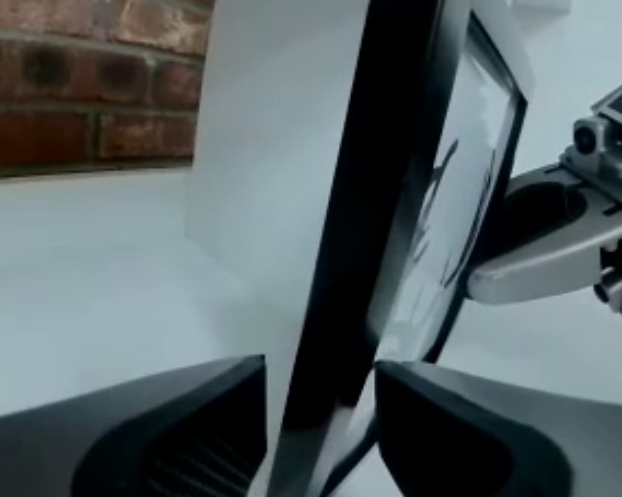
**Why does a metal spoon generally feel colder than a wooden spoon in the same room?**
Metal conducts heat away from the hand more quickly than wood does.

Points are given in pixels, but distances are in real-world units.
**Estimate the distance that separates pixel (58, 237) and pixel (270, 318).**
~172 mm

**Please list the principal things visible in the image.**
Gripper fingers, a dark-framed object, another robotic gripper, bricks, white surfaces

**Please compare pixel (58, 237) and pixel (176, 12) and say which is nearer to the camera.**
pixel (58, 237)

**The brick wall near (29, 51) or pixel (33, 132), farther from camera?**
pixel (33, 132)

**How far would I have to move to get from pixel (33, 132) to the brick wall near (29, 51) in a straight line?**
~71 mm

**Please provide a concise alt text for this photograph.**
A wrist-camera view shows gripper fingers at a dark-edged frame, with another robotic gripper on the right.

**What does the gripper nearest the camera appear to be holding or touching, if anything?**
The edge of a dark-framed object

